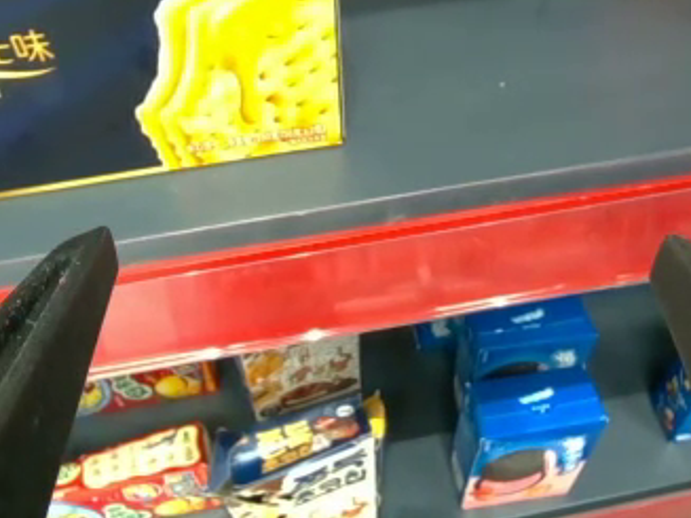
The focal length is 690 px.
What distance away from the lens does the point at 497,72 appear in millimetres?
302

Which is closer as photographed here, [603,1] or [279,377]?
[603,1]

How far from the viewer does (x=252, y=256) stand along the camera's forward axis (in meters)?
0.249

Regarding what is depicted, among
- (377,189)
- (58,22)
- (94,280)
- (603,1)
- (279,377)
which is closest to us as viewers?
(94,280)

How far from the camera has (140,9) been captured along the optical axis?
8.71 inches

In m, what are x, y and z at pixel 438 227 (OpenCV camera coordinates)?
(0.034, -0.011, 0.257)

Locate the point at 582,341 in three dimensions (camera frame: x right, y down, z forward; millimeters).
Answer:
(184, 65, 540)

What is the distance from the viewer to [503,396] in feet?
1.683

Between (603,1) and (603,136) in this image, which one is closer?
(603,136)

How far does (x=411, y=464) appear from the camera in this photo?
606 mm

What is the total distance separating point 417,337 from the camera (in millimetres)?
682

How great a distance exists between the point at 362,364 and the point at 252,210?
16.89 inches

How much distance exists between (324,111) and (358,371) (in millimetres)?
407

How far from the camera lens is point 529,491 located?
56.8 centimetres

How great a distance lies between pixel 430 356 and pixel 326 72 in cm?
45.5

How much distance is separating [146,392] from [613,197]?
492 mm

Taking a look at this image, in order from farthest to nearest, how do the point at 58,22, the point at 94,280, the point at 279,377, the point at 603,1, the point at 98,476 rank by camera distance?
the point at 279,377 → the point at 98,476 → the point at 603,1 → the point at 58,22 → the point at 94,280

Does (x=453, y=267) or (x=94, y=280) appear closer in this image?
(x=94, y=280)

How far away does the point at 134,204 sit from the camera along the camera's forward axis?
258 millimetres

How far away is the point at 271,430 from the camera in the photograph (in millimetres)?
473

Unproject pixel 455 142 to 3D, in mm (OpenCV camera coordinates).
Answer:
(43, -45, 275)

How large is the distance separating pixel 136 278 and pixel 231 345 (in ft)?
0.147

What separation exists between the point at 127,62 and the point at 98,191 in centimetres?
5.5
